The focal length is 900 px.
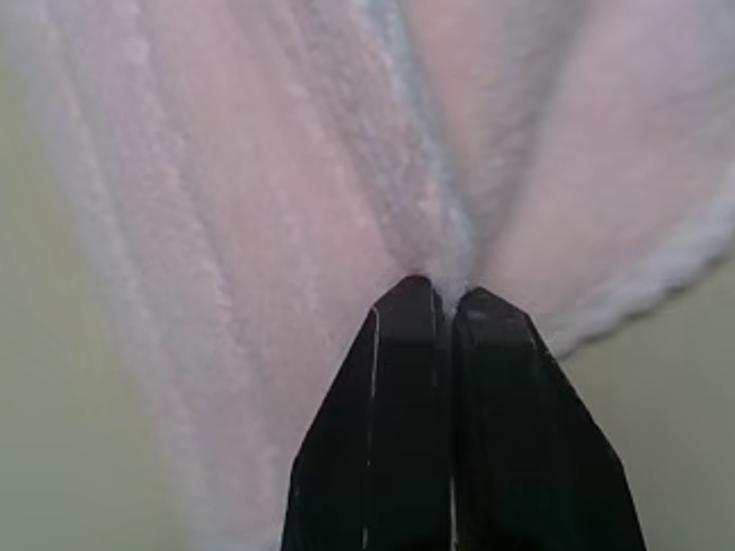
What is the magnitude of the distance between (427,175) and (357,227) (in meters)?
0.02

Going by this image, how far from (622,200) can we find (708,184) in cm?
2.4

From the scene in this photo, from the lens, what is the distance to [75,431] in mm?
161

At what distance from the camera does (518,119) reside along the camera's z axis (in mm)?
173

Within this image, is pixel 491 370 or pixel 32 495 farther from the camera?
pixel 32 495

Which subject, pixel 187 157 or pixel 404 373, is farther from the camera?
pixel 187 157

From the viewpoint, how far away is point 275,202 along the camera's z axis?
0.16 m

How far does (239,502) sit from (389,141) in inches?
2.72

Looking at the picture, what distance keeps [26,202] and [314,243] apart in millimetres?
55

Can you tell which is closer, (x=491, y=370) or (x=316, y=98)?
(x=491, y=370)

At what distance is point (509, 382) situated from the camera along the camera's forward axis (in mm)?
101

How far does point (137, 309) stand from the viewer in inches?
6.30

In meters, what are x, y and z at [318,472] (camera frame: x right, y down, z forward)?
(-0.005, 0.020, 0.092)

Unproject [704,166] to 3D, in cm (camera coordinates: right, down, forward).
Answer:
(7.2, -2.3, 19.2)

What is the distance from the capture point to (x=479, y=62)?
0.17 meters

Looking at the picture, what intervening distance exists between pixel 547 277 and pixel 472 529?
0.09 metres

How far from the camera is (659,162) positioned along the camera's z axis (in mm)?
186

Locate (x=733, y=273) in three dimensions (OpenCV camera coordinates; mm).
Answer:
(78, -1, 192)

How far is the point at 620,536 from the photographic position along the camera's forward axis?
8.2 cm

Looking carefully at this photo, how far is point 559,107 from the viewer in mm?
177

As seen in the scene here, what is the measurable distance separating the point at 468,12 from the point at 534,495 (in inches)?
4.53
